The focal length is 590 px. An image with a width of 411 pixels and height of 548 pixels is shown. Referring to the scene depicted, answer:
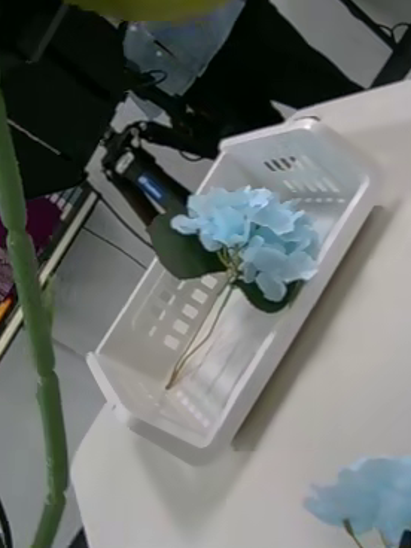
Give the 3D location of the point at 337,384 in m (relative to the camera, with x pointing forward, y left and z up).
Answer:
(0.533, -0.118, -0.100)

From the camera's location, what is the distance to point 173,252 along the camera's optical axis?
25.16 inches

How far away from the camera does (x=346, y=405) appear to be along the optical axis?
509 mm

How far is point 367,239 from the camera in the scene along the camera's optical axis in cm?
62.2

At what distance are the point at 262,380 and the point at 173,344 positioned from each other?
0.834ft

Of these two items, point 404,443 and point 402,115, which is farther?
point 402,115

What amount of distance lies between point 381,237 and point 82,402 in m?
1.98

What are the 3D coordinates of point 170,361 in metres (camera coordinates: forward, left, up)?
(0.821, 0.049, -0.121)

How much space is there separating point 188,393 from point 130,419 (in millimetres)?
170

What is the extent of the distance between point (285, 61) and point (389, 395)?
1252 mm

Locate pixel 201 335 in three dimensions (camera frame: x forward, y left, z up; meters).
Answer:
(0.798, 0.005, -0.084)

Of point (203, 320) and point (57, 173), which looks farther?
point (203, 320)

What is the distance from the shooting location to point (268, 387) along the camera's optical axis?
62.1cm

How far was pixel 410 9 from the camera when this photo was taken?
8.296ft

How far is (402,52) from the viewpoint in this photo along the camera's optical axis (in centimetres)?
248.9

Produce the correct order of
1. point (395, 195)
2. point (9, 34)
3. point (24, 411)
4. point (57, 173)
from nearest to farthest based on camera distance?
point (9, 34), point (57, 173), point (395, 195), point (24, 411)

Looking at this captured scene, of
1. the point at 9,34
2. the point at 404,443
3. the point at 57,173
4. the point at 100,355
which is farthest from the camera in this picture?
the point at 100,355

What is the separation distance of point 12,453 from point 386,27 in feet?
7.82

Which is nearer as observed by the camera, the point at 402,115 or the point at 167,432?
the point at 167,432

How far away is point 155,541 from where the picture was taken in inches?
25.13

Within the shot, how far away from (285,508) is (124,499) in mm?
317

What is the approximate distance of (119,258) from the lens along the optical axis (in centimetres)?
228.9

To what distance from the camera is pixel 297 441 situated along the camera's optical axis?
53.5cm
